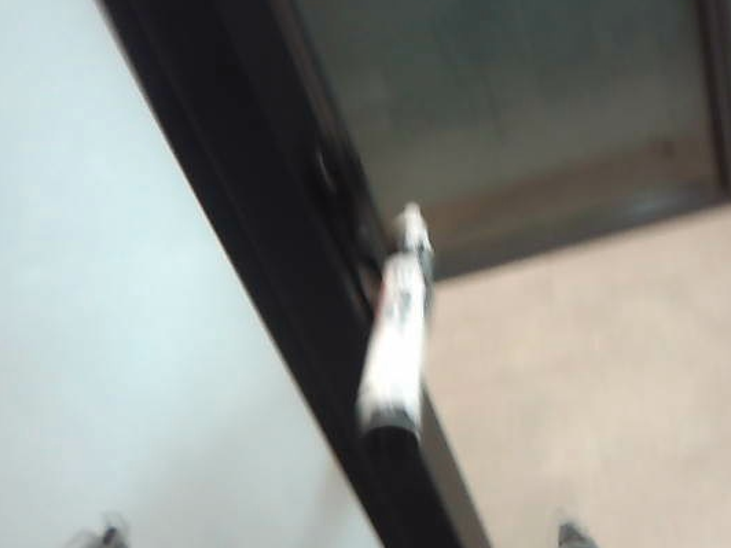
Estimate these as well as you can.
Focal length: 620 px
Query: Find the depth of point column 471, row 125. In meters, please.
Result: ~1.883 meters
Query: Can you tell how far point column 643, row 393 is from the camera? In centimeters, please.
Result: ~133.6 centimeters
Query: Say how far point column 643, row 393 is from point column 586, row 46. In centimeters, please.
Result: ~99.0 centimeters
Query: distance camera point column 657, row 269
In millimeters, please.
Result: ~1733 millimeters
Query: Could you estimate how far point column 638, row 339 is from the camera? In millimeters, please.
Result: ~1496 millimeters
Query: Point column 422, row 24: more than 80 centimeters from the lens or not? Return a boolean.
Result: true
